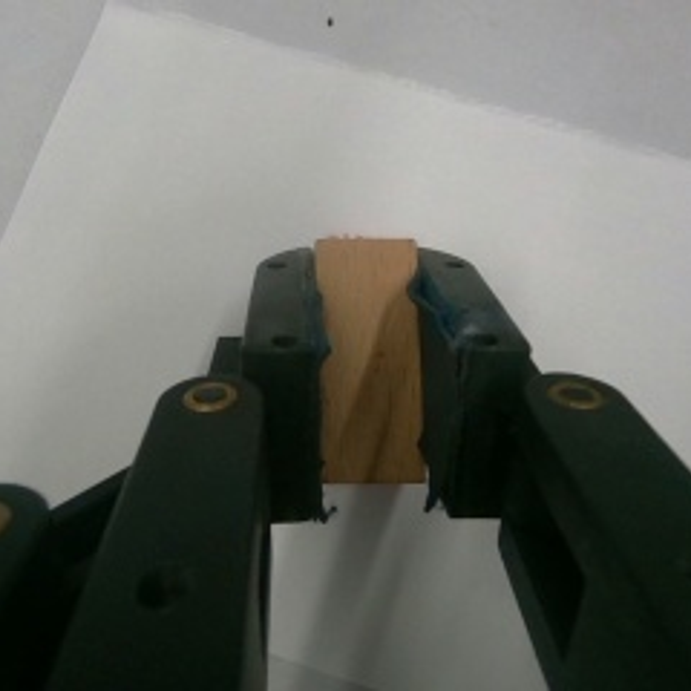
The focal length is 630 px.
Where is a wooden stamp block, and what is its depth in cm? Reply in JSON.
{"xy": [369, 358], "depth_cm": 10.0}
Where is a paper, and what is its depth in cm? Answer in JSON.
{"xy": [608, 289], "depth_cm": 11.4}
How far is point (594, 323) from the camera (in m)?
0.112
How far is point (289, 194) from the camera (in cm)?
11.7
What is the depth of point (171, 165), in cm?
11.8
